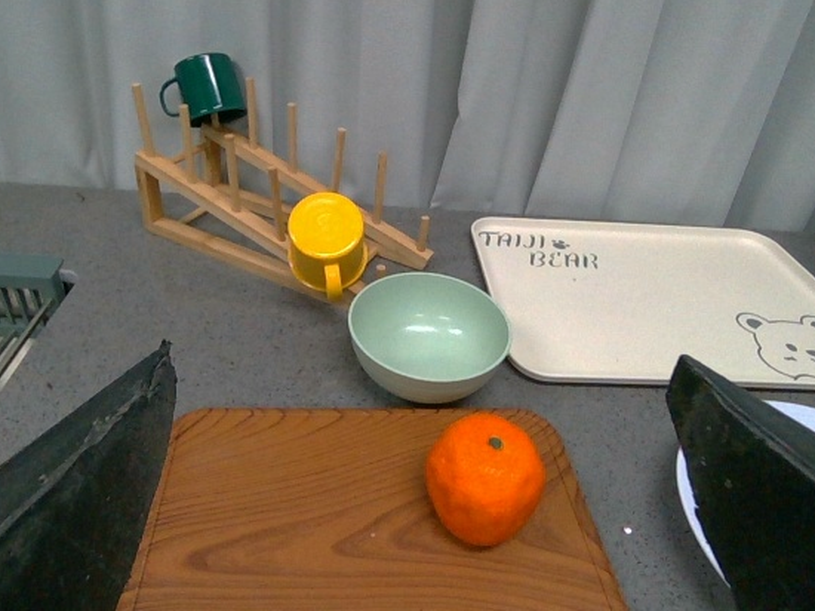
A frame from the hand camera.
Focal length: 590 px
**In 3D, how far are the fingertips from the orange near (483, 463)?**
27.9 cm

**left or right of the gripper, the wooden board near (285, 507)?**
left

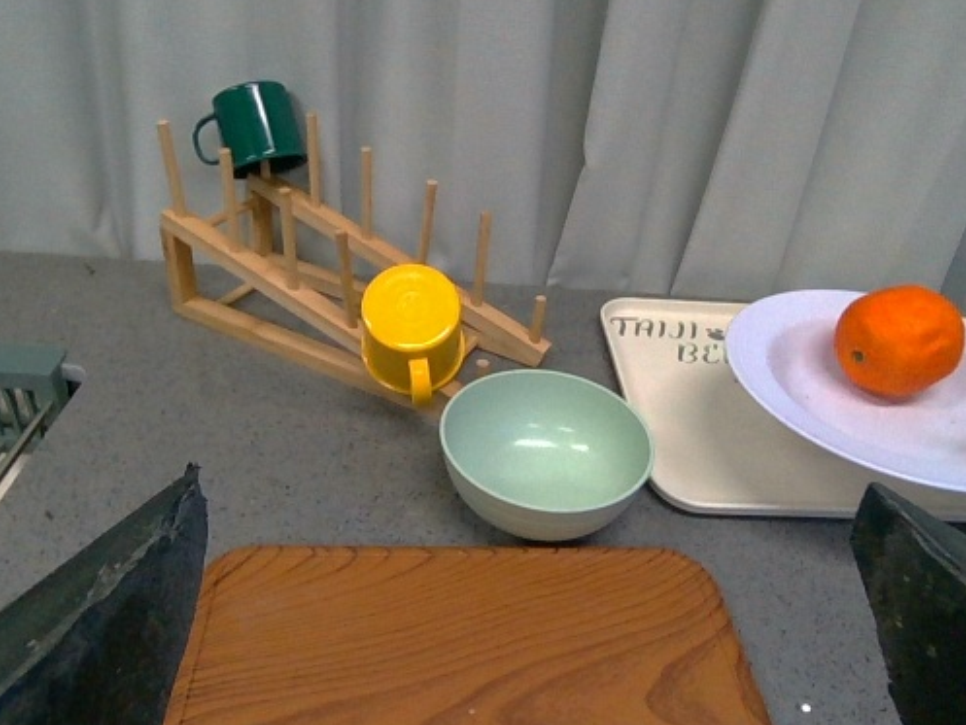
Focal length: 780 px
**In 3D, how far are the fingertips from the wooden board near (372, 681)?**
33.0 cm

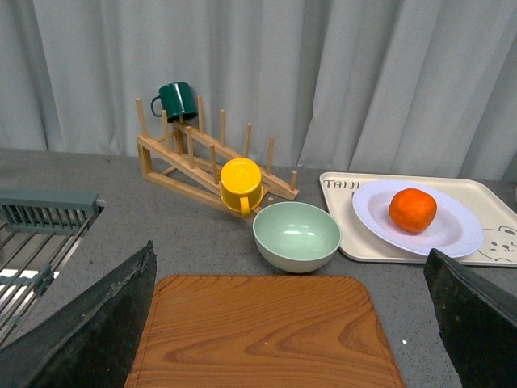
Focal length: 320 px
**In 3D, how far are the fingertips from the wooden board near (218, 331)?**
33.3 cm

